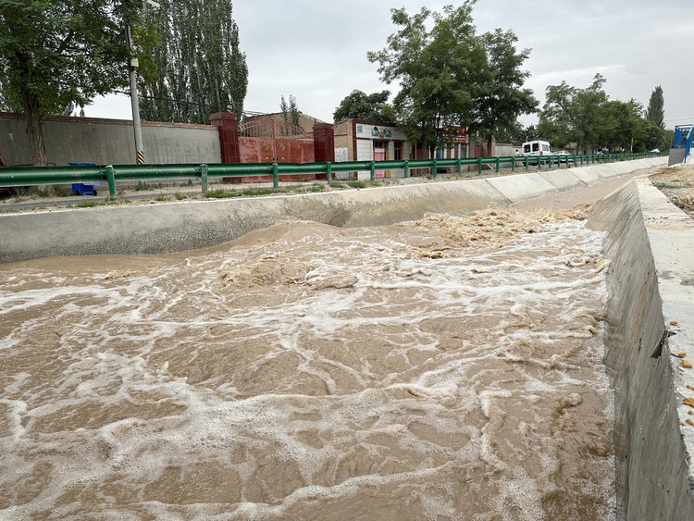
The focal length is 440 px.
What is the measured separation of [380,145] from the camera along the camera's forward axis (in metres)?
29.9

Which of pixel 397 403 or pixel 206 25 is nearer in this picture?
pixel 397 403

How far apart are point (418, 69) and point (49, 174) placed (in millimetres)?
24684

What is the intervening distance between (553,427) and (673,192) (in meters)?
8.52

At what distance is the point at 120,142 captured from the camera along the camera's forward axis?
17.8 meters

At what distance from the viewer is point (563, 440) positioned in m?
2.65

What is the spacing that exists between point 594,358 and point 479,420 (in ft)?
4.52

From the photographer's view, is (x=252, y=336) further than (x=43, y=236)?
No

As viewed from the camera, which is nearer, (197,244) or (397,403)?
(397,403)

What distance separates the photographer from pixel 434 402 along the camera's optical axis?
10.3 ft

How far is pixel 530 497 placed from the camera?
7.40 ft

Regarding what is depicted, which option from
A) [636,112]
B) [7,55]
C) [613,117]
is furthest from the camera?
[636,112]

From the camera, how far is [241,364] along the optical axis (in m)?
3.78

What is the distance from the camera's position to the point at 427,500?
227 cm

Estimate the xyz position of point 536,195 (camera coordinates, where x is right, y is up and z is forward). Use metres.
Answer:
(7.38, 2.53, 17.11)

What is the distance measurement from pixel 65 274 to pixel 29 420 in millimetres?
4019

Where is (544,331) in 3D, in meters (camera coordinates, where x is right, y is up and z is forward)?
(1.88, -0.68, 4.16)

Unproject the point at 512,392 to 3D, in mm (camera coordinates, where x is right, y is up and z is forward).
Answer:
(1198, -960, 3182)

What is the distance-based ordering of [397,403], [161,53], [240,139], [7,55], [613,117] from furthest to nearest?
1. [613,117]
2. [161,53]
3. [240,139]
4. [7,55]
5. [397,403]

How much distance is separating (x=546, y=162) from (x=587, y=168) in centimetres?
355

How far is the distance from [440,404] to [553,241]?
6545 mm

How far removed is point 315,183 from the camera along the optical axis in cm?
1244

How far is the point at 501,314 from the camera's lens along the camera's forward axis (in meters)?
4.69
